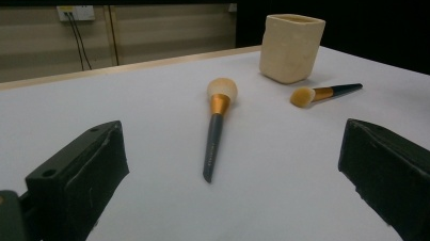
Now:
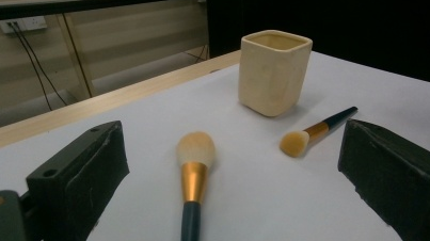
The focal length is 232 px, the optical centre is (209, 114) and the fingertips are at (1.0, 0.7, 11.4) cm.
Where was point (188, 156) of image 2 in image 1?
[217, 90]
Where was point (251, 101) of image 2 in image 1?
[270, 70]
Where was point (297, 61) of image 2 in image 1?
[310, 34]
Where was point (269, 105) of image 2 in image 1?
[285, 71]
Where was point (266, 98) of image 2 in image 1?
[283, 65]
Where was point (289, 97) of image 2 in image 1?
[303, 68]
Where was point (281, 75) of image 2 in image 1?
[296, 44]
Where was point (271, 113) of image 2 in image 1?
[286, 79]
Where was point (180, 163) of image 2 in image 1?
[210, 95]
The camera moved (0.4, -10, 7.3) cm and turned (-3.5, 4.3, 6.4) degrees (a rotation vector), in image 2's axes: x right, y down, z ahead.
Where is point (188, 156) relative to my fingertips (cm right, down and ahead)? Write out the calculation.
Same point in image 1: (217, 90)
Lens distortion: small
Without the rotation = (217, 90) rotated by (3.5, -4.3, -6.4) degrees = (196, 76)
Parallax in y = 76 - 156 = -80 px
Pixels from centre = 76 - 114 = -38 px
Depth = (focal length * move down - pixels from centre * move ahead) / parallax = (232 * (-10) - (-38) * 7.3) / (-80) = (-2320 - (-277.4)) / (-80) = -2042.6 / (-80) = 25.5 cm
Right of the camera = (x - centre x) * depth / focal length = (188 - 209) * 25.5 / 232 = -2.3 cm
Down from the camera = (y - centre y) * depth / focal length = (156 - 114) * 25.5 / 232 = 4.6 cm
Offset = (right, down, depth) - fingertips = (-2.3, 4.6, 25.5) - (1.0, 0.7, 11.4) = (-3.3, 3.9, 14.1) cm
Between the fingers? no
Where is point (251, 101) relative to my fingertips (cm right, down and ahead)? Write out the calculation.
Same point in image 1: (270, 70)
Lens distortion: small
Without the rotation = (270, 70) rotated by (3.5, -4.3, -6.4) degrees = (246, 50)
Parallax in y = 50 - 101 = -51 px
Pixels from centre = 50 - 114 = -64 px
Depth = (focal length * move down - pixels from centre * move ahead) / parallax = (232 * (-10) - (-64) * 7.3) / (-51) = (-2320 - (-467.2)) / (-51) = -1852.8 / (-51) = 36.3 cm
Right of the camera = (x - centre x) * depth / focal length = (251 - 209) * 36.3 / 232 = 6.6 cm
Down from the camera = (y - centre y) * depth / focal length = (101 - 114) * 36.3 / 232 = -2.0 cm
Offset = (right, down, depth) - fingertips = (6.6, -2.0, 36.3) - (1.0, 0.7, 11.4) = (5.6, -2.7, 24.9) cm
Between the fingers? no
